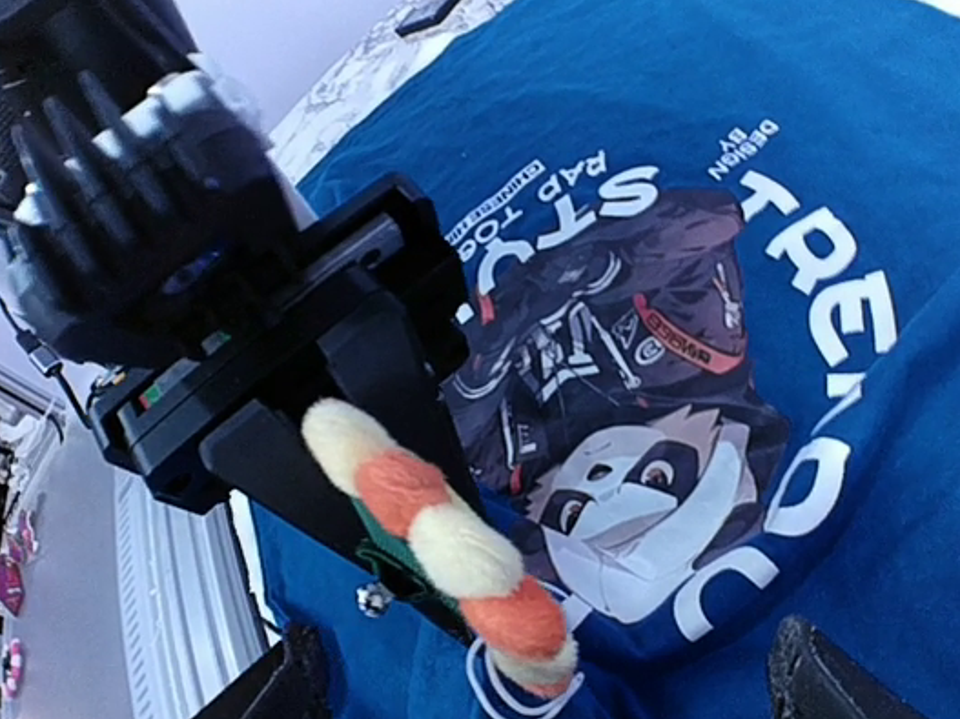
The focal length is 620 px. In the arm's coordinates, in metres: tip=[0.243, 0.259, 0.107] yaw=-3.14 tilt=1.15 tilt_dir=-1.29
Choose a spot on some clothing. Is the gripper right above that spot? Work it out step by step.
Clothing: at (722, 170)
Spot straight below the gripper: (547, 659)
Error right in the picture ≈ 0.041 m
Error up in the picture ≈ 0.182 m
Picture right, in the arm's axes = (cos(yaw), sin(yaw)) = (cos(-3.14), sin(-3.14)) = (-1.000, -0.002)
Picture up, in the arm's axes = (-sin(yaw), cos(yaw)) = (0.002, -1.000)
Move = error right × picture right + error up × picture up = 0.041 × (-1.000, -0.002) + 0.182 × (0.002, -1.000) = (-0.041, -0.182) m
Target = tip + move = (0.243, 0.259) + (-0.041, -0.182) = (0.202, 0.077) m
Distance to move = √((-0.041)² + (-0.182)²) = 0.187 m
Lined up (within 0.02 m)? 0.187 ≥ 0.02, so no
